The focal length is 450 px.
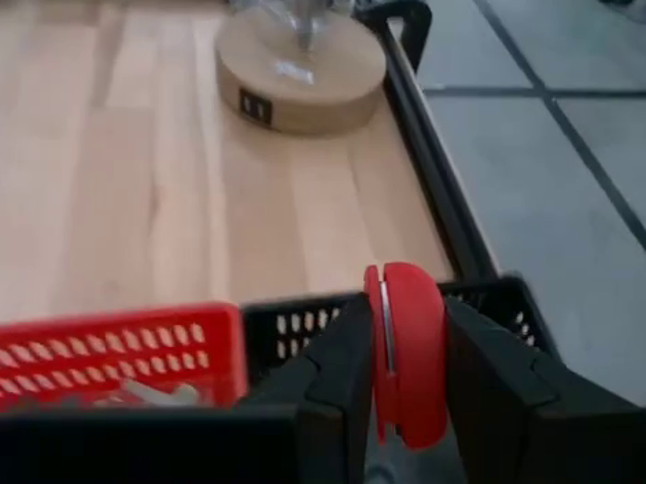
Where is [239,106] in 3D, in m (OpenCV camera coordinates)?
(-0.063, -0.104, 0.350)

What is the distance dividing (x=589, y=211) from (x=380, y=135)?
1544 millimetres

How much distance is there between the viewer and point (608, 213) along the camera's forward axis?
62.71 inches

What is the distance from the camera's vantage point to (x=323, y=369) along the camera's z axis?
0.069 meters

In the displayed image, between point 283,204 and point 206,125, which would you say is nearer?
point 283,204

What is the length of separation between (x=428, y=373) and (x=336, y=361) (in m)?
0.028

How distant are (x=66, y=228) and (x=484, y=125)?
5.853ft

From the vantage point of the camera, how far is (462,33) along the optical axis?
7.254 feet

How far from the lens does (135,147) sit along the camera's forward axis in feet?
1.080

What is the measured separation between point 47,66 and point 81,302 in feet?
0.704

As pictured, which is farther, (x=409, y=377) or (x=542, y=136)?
(x=542, y=136)

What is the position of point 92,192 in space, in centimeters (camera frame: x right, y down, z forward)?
(-14.8, -3.2, 30.3)

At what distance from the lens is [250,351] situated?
8.65 inches

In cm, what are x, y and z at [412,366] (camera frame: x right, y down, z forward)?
(1.9, 2.6, 9.1)

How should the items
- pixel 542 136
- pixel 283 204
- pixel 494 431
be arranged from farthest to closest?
pixel 542 136
pixel 283 204
pixel 494 431

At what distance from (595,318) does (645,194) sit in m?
0.730

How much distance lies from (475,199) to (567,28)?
1.631 m

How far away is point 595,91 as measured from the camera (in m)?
2.076

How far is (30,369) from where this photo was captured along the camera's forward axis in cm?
21.0

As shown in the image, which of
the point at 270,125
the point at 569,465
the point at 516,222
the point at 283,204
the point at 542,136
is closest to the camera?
the point at 569,465

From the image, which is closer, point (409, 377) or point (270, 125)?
point (409, 377)

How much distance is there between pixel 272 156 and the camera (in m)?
0.339

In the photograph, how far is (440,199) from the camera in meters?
0.319
